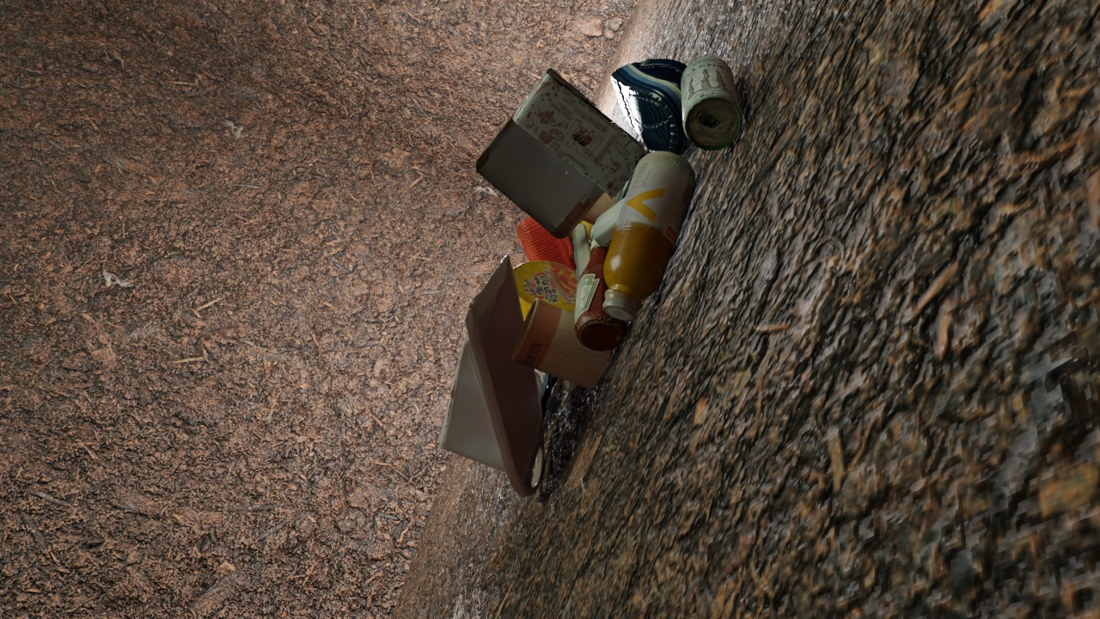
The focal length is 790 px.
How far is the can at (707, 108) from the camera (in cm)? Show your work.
Edges: (708, 55), (713, 150)
True size ≈ 9.9 cm
Size in pixels = √((713 - 708)² + (150 - 55)²) = 95 px
Distance from the camera = focal length × true size / size in pixels = 790 × 9.9 / 95 = 82.3 cm
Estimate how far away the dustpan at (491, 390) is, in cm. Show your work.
Edges: (505, 256), (489, 466)
True size ≈ 26.8 cm
Size in pixels = √((505 - 489)² + (466 - 256)²) = 211 px
Distance from the camera = focal length × true size / size in pixels = 790 × 26.8 / 211 = 100.3 cm
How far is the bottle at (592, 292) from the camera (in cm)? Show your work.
Edges: (577, 227), (608, 351)
True size ≈ 15.8 cm
Size in pixels = √((608 - 577)² + (351 - 227)²) = 128 px
Distance from the camera = focal length × true size / size in pixels = 790 × 15.8 / 128 = 97.5 cm
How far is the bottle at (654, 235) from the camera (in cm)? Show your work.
Edges: (673, 153), (617, 319)
True size ≈ 18.7 cm
Size in pixels = √((673 - 617)² + (319 - 153)²) = 175 px
Distance from the camera = focal length × true size / size in pixels = 790 × 18.7 / 175 = 84.4 cm
